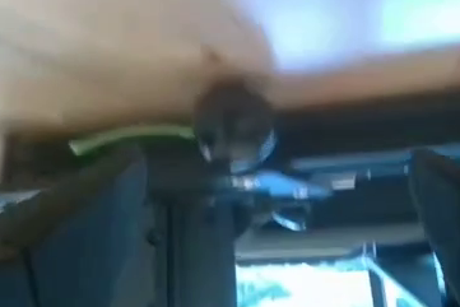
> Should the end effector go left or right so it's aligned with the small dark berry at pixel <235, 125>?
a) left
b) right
a
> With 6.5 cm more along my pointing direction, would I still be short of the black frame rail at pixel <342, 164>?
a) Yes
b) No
b
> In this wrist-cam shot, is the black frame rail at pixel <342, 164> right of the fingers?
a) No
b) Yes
b
